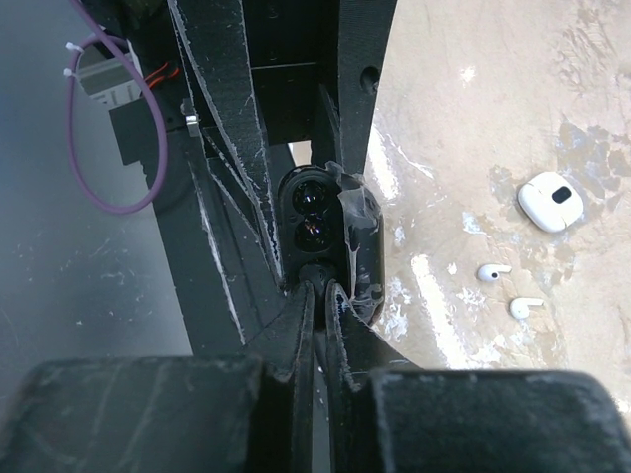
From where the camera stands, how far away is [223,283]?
379 mm

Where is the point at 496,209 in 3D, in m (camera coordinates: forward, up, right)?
(0.373, 0.026, 0.174)

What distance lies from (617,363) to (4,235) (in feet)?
1.988

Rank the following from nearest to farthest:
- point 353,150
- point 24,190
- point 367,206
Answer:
point 367,206 < point 353,150 < point 24,190

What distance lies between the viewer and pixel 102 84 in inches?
16.77

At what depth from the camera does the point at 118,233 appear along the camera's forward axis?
397 millimetres

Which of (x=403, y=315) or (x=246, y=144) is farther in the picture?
(x=403, y=315)

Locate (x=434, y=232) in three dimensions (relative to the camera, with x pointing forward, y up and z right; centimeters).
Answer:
(37.5, 0.4, 11.5)

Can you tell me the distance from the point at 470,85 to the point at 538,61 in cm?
7.4

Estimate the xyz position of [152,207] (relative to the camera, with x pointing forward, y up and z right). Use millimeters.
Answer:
(399, 30, -164)

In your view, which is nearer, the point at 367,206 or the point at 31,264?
the point at 367,206

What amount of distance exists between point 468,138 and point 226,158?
0.300m

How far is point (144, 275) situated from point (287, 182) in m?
0.297

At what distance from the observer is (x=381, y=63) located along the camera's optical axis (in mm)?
142

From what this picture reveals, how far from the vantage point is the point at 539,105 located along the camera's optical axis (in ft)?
1.270

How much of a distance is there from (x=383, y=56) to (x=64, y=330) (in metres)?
0.396

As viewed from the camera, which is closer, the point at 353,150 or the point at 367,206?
the point at 367,206

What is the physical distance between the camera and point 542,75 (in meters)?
0.392

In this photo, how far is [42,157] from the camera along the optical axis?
1.375 feet

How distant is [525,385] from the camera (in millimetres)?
32

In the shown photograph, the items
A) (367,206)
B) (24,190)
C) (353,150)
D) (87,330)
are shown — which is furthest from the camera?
(24,190)

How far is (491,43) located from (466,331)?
0.969 feet

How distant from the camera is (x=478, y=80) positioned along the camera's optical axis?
39.7cm
